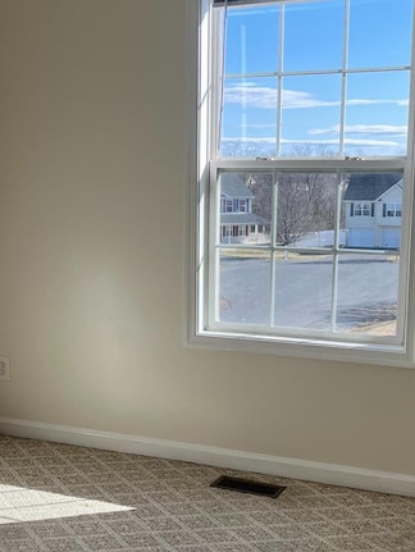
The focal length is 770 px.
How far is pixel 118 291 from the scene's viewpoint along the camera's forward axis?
377cm

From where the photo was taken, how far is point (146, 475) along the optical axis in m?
3.54

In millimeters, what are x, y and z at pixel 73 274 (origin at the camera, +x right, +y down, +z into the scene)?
(-676, -6, 3846)

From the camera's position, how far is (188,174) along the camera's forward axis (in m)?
3.55

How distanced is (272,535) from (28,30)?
2.62 metres

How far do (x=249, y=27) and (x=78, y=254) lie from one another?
1.35 metres

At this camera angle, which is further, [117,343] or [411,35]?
[117,343]

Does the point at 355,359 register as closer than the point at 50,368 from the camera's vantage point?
Yes

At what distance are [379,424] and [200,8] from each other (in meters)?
2.01

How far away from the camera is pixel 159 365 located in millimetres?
3728

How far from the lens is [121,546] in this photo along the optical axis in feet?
9.45

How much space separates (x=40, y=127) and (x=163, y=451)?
1720mm

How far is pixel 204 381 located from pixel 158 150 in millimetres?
1112

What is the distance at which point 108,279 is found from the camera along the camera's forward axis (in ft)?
12.4

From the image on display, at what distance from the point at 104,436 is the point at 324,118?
74.4 inches

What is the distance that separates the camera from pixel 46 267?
12.8ft

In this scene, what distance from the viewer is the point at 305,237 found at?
3496mm

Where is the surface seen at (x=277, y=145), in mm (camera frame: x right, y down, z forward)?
(314, -590, 3494)

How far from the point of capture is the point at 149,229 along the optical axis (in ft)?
12.0

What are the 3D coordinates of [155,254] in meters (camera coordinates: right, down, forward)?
(-0.25, -0.10, 3.67)
